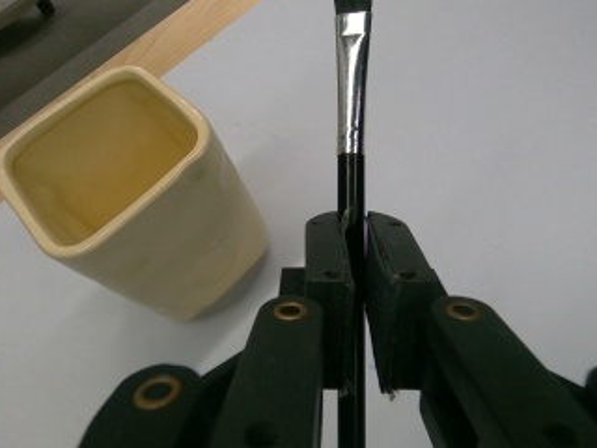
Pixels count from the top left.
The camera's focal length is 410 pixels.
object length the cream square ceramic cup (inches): 5
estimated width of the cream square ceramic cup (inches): 3
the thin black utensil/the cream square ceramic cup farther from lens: cream square ceramic cup
